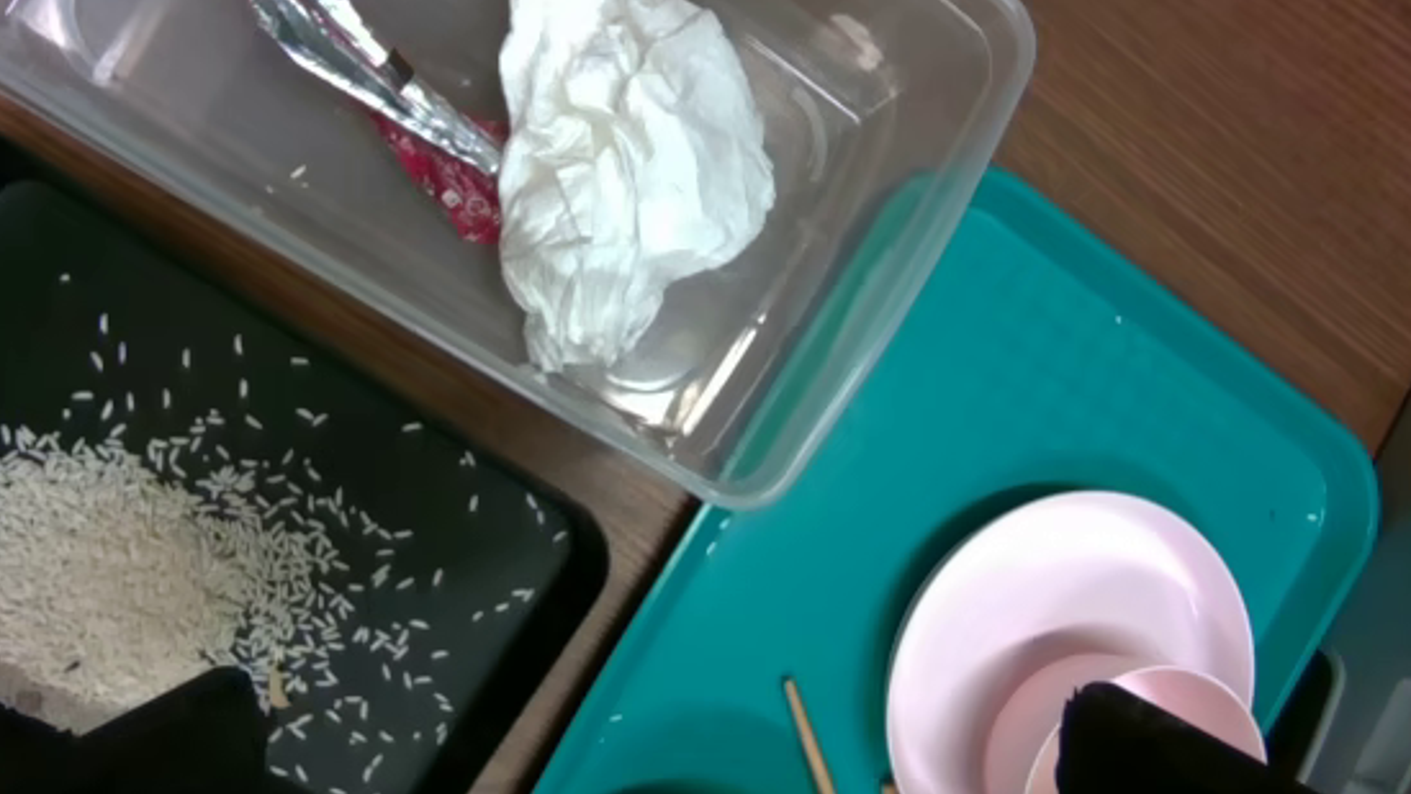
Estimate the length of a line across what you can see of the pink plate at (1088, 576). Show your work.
Real size ≈ 18.3 cm
Edges: (897, 780), (1209, 544)
Apparent size = √((1209 - 897)² + (780 - 544)²) = 391 px
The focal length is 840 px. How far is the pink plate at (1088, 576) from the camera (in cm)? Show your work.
Distance = focal length · real size / apparent size = 840 · 18.3 / 391 = 39.3 cm
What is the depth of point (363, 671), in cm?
33.2
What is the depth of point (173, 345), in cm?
31.1
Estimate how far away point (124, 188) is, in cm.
30.5
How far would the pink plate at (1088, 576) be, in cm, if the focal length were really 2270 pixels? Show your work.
Distance = focal length · real size / apparent size = 2270 · 18.3 / 391 = 106.2 cm
